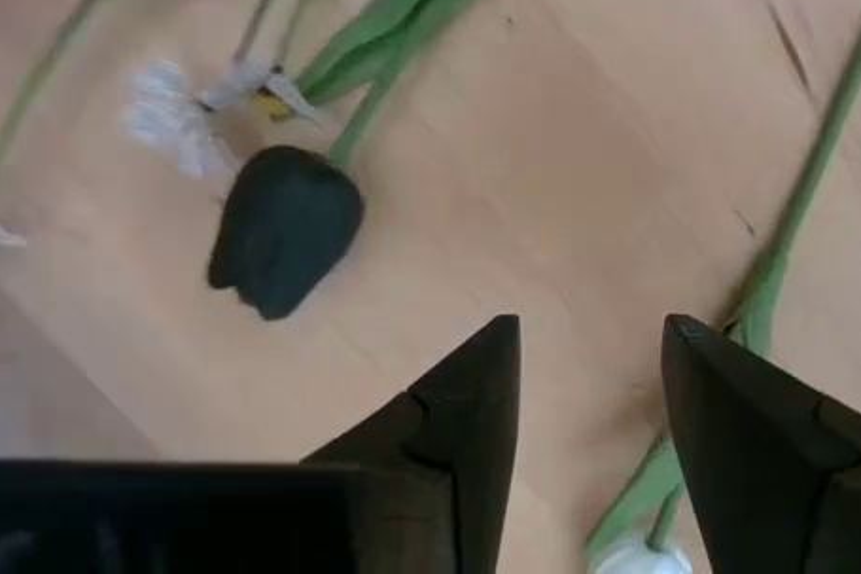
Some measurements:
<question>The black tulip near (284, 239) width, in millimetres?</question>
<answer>~32 millimetres</answer>
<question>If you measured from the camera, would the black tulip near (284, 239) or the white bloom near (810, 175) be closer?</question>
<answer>the black tulip</answer>
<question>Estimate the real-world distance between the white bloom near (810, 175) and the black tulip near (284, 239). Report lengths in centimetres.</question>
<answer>~14.9 centimetres</answer>
